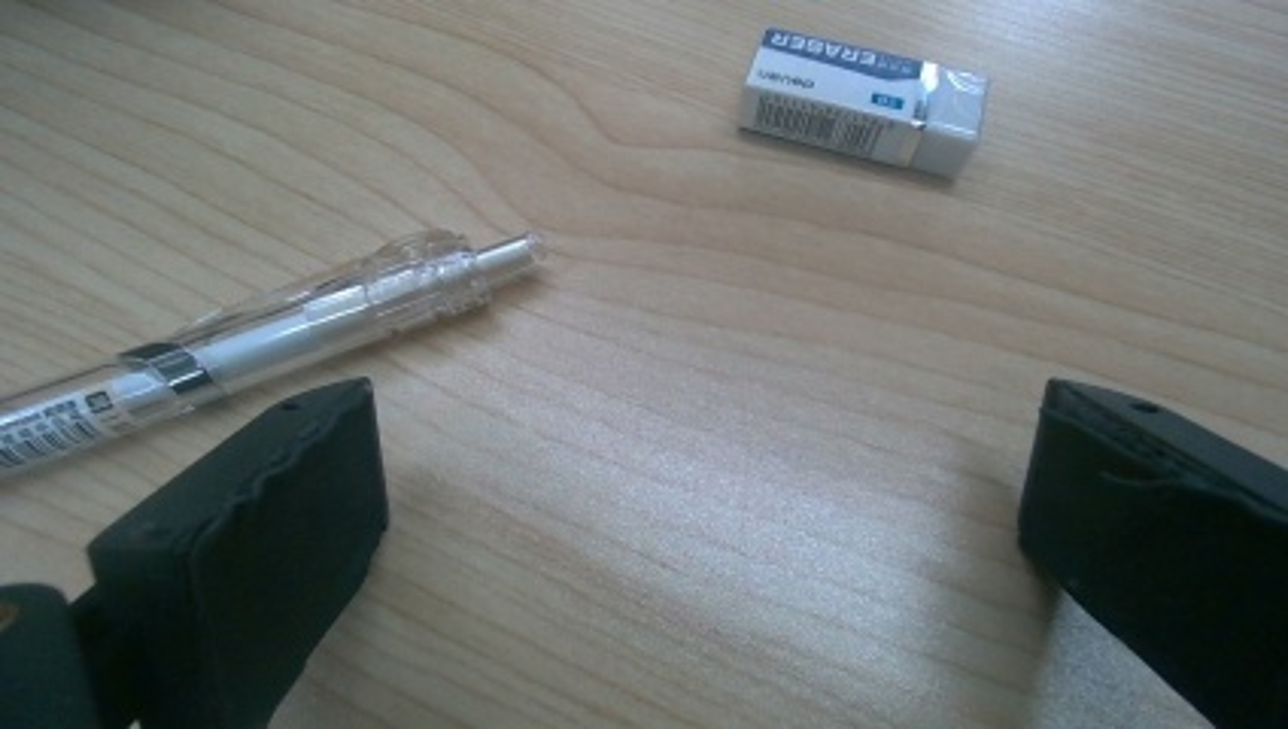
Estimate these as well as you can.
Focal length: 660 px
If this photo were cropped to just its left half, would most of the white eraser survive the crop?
no
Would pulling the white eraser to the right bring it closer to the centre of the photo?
no
